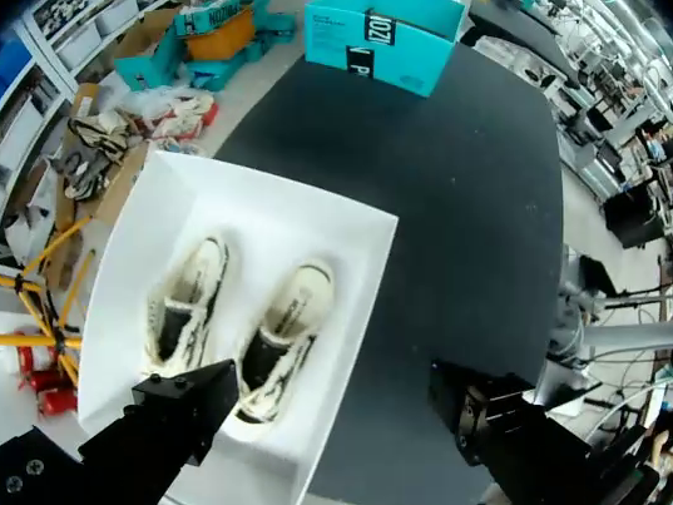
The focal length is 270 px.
> Which one is closer to the lens, pixel (x=276, y=347) or pixel (x=455, y=73), in this image?
pixel (x=276, y=347)
> Can you tell if pixel (x=186, y=80) is more than 2 m away from the camera?
No
> Which is more close to camera, pixel (x=275, y=430) or pixel (x=504, y=183)?
pixel (x=275, y=430)
> Which one's nearer, pixel (x=245, y=351) or pixel (x=391, y=163)?
pixel (x=245, y=351)
> How far are pixel (x=245, y=351) and pixel (x=455, y=73) from each other? Answer in metres.
0.751
